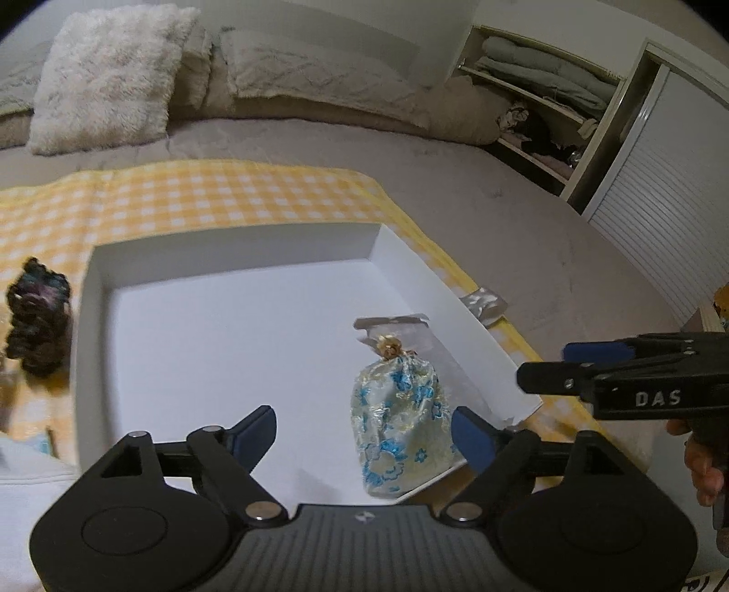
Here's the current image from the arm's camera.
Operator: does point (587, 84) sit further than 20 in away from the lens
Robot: yes
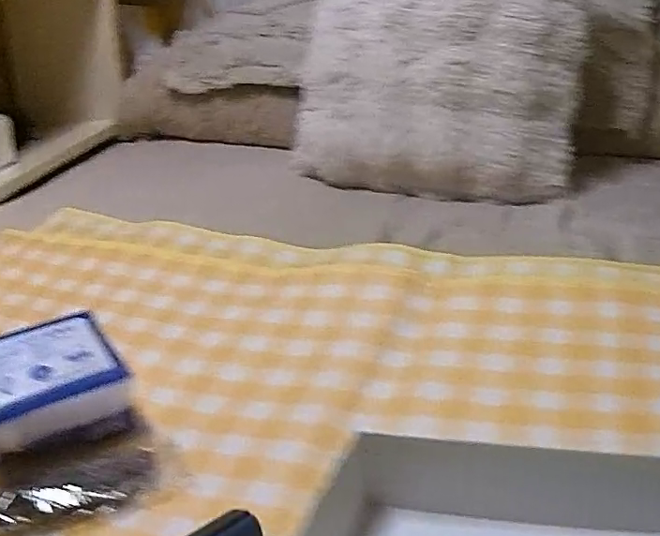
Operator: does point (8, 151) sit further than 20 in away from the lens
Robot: yes
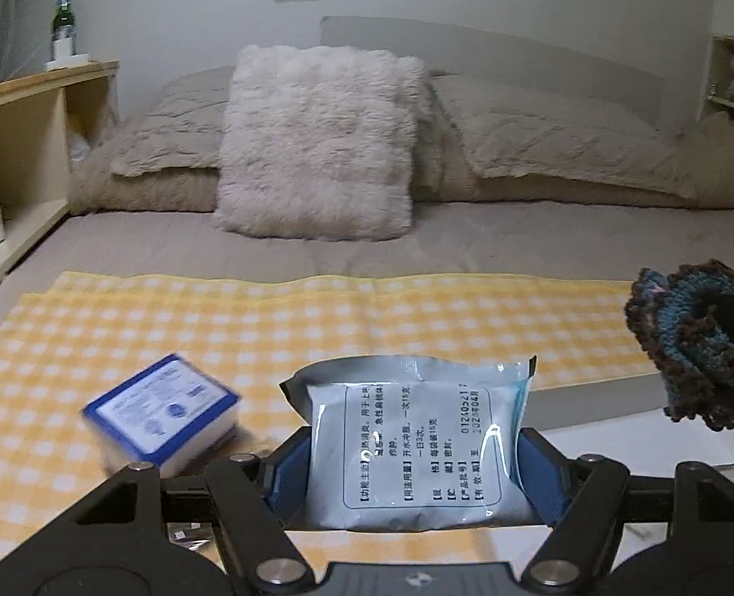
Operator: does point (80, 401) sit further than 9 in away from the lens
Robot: yes
